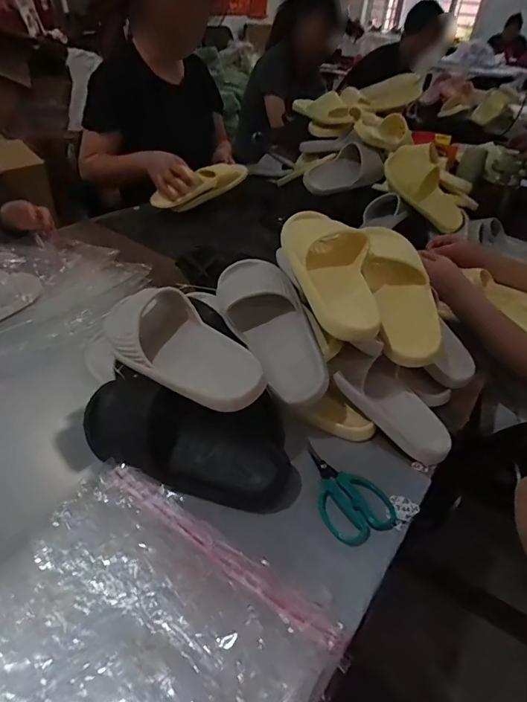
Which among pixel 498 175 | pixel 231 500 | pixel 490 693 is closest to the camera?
pixel 231 500

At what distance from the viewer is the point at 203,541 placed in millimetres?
445

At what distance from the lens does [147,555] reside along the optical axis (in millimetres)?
429

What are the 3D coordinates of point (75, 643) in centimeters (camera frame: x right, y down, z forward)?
(-16.7, 26.0, 37.3)

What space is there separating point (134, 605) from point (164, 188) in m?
0.986

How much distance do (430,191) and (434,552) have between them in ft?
3.209

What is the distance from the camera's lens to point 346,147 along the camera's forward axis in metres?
1.142

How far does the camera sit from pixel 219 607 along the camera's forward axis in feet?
1.303

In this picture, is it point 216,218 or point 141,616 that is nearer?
point 141,616

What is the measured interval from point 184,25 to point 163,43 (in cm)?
8.8

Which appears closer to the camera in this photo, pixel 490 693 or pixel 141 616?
pixel 141 616

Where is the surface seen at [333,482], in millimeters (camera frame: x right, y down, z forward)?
(88, 166, 533)

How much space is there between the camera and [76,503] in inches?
18.18

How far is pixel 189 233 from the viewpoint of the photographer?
3.927 ft

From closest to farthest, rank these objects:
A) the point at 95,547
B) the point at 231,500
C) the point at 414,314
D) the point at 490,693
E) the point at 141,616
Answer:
the point at 141,616 → the point at 95,547 → the point at 231,500 → the point at 414,314 → the point at 490,693

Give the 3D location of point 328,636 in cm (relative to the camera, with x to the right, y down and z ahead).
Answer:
(5.8, 25.6, 37.6)

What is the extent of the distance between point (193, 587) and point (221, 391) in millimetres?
194

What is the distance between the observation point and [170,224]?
1247 mm

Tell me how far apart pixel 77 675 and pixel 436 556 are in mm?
1042

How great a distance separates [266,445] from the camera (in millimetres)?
516

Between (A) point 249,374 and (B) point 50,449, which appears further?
(B) point 50,449

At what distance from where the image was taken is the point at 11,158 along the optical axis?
2.184 metres

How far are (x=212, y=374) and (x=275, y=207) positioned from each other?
99.5 centimetres
